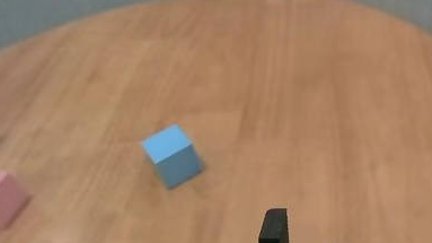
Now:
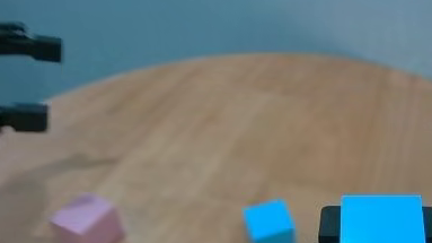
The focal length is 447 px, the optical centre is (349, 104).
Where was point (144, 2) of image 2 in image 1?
out of view
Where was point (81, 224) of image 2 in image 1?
out of view
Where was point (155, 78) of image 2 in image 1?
[23, 53]
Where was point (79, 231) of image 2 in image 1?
out of view
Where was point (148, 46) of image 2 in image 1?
[12, 30]
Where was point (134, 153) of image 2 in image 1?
[20, 126]
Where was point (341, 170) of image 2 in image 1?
[232, 90]
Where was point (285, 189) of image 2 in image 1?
[182, 119]
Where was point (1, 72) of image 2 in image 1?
out of view
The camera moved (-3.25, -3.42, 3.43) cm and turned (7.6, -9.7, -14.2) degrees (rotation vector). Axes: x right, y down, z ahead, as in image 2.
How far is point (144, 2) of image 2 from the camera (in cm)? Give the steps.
Match in image 1: out of view, so can't triangulate
Depth ≈ 74.9 cm
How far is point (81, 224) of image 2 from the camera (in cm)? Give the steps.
Match in image 1: out of view, so can't triangulate
Depth ≈ 30.1 cm
